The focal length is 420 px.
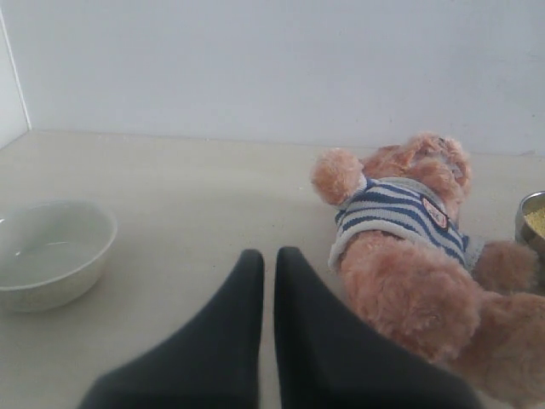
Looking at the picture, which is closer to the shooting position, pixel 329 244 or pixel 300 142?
pixel 329 244

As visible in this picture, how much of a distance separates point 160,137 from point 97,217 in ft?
1.04

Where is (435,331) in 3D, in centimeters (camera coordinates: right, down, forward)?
(8.3, 7.3, 21.2)

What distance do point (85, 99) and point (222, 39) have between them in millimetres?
260

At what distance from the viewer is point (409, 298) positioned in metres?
0.22

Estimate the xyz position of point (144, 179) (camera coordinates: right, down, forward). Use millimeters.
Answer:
(-178, -9, 592)

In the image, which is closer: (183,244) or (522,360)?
(522,360)

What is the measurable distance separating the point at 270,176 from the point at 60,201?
0.908 ft

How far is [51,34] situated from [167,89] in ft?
0.64

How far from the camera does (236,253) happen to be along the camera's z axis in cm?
44.9

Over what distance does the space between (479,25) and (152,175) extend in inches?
19.91

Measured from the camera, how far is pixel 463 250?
37.3cm

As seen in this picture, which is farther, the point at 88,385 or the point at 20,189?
the point at 20,189

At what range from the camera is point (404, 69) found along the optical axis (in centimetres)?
62.8

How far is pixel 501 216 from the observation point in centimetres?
52.2

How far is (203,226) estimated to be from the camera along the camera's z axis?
49.3cm

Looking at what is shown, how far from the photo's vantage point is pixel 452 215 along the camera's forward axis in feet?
1.32

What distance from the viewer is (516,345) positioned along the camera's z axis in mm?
226

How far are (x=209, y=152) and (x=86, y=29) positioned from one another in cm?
26.5

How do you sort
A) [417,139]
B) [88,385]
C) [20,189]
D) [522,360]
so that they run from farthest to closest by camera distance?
[20,189] → [417,139] → [88,385] → [522,360]

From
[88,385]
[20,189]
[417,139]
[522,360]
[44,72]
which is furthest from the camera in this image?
[44,72]

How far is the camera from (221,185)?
0.58 metres

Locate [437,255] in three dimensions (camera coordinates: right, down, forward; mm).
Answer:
(91, 38, 231)
